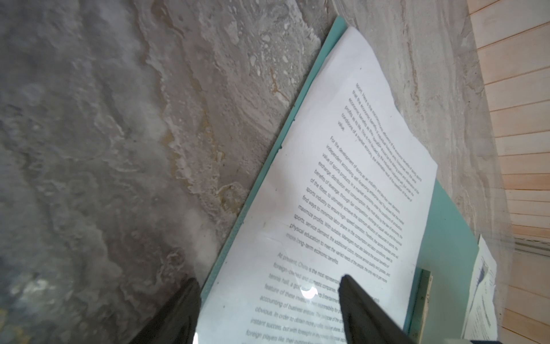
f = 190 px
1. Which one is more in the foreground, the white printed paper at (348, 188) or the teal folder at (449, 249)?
The white printed paper.
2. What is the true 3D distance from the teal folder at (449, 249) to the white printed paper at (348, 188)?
26.6 cm.
